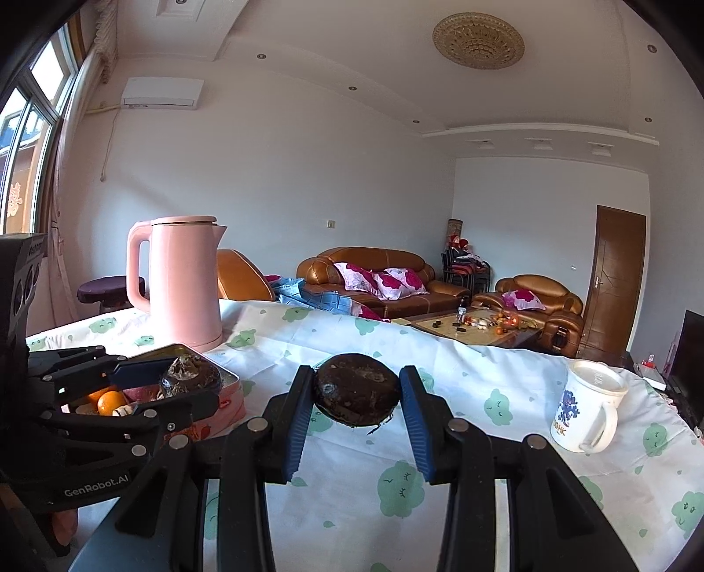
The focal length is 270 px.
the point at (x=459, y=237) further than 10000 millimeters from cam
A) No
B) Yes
A)
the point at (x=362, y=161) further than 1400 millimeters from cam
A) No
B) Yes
B)
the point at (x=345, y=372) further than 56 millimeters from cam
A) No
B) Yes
B)
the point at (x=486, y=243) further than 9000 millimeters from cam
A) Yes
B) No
B)
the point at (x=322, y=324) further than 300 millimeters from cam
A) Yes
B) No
A)
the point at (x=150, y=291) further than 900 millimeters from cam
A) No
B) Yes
A)
